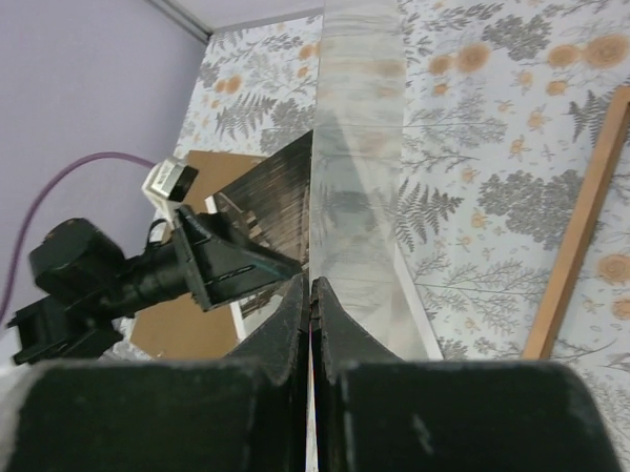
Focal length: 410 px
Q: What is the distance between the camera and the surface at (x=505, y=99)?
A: 496 millimeters
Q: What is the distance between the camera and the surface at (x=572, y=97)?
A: 453 millimeters
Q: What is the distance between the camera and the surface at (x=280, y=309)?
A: 109 millimeters
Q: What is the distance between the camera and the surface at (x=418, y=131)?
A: 555 millimeters
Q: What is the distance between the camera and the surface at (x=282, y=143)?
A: 697 millimeters
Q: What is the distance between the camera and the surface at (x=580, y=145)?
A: 438 millimeters
